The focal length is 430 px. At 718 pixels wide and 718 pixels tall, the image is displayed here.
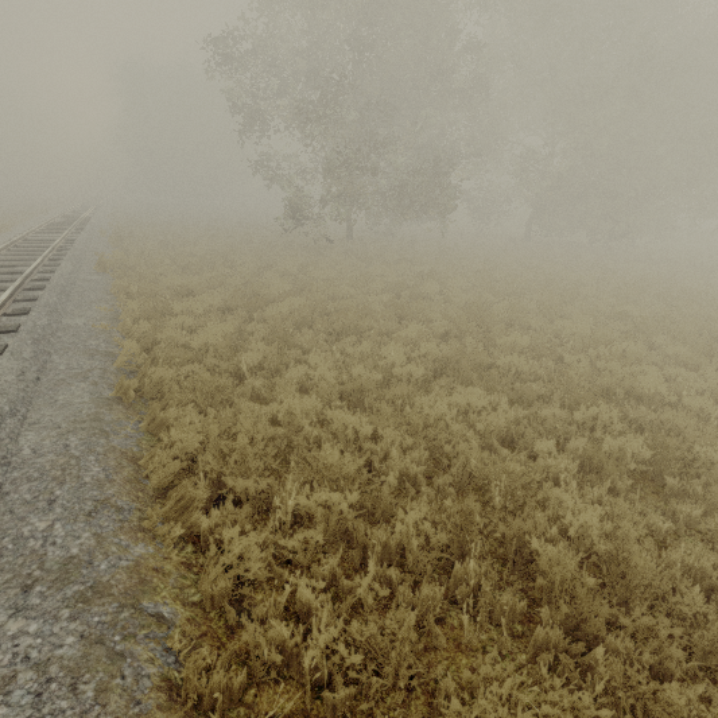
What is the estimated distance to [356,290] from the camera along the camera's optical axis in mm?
14172

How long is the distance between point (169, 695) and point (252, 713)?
0.58 meters

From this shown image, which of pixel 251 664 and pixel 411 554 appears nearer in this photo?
pixel 251 664

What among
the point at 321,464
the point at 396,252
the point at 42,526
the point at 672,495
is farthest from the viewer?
the point at 396,252

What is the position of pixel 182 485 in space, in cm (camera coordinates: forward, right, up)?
(412, -172, -124)

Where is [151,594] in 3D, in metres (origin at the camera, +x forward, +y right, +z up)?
(3.21, -1.60, -1.81)

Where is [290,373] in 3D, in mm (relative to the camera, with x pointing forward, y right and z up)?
(7569, -1224, -271)

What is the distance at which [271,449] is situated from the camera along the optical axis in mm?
5162

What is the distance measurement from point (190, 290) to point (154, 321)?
2839 mm

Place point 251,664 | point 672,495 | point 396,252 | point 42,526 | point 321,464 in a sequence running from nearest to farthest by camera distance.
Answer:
point 251,664, point 42,526, point 321,464, point 672,495, point 396,252

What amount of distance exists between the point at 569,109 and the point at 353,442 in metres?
28.0

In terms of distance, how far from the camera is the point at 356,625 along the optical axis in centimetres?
316

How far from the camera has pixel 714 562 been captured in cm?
398

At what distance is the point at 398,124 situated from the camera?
25.0 meters

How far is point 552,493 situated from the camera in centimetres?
452

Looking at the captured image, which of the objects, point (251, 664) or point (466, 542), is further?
point (466, 542)

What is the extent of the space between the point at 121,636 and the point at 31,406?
395cm

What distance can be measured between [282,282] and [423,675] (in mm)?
11892

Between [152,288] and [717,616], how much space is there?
41.4 feet

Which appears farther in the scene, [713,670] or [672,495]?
[672,495]

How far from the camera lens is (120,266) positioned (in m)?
15.6

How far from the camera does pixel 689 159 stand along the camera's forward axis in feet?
90.9

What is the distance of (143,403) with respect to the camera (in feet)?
20.6
